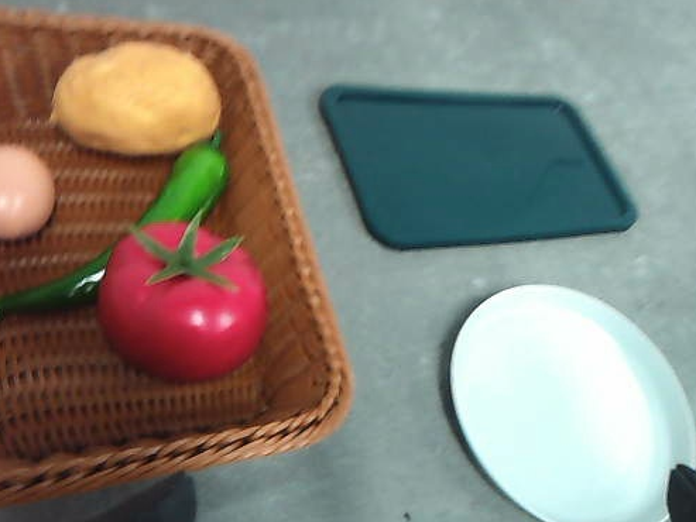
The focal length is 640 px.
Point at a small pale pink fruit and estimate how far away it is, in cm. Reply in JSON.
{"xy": [10, 191], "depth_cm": 33.5}
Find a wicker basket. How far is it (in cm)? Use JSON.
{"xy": [302, 318], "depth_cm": 35.3}
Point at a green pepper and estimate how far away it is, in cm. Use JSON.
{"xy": [184, 191], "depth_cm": 37.8}
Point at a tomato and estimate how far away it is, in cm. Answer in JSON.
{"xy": [184, 304], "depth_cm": 30.1}
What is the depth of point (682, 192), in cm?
64.8
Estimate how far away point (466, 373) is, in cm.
43.3
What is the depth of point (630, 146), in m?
0.657
